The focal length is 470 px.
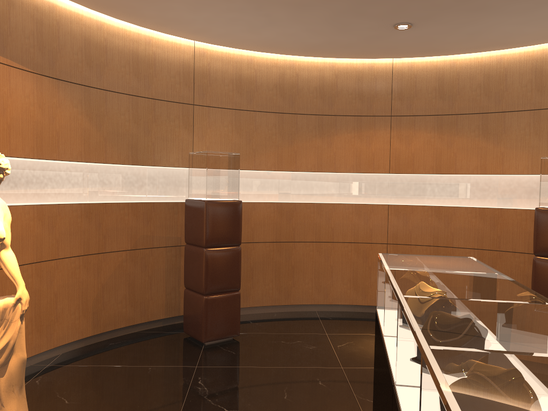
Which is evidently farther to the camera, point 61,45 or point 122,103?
point 122,103

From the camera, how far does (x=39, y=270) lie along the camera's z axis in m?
4.25

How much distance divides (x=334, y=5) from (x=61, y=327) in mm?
3928

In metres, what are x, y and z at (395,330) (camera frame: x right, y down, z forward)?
(0.51, 0.52, 1.97)

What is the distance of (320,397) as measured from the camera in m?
3.74

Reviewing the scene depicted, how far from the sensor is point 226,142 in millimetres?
5842

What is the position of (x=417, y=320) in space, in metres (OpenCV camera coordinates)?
(0.47, 0.38, 1.55)

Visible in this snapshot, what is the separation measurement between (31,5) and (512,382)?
452 cm

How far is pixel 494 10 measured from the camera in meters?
4.37

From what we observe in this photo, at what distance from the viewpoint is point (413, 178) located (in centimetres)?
613

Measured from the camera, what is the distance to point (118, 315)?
5061mm

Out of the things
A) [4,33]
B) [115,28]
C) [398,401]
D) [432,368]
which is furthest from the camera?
[115,28]

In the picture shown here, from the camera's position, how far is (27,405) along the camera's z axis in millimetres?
3193

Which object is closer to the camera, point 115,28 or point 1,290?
point 1,290

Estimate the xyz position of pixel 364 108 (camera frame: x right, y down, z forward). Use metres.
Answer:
(1.18, -1.27, 6.20)

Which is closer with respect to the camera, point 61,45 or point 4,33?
point 4,33

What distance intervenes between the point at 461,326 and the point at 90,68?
14.2ft

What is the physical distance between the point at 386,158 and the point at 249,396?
143 inches

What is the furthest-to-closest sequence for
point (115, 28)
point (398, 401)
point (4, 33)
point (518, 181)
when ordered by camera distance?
point (518, 181)
point (115, 28)
point (4, 33)
point (398, 401)

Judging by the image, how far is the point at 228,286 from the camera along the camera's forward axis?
4991 millimetres

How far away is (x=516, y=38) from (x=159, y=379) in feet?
16.4

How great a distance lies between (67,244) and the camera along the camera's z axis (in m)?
4.53

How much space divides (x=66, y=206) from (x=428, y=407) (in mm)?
4096
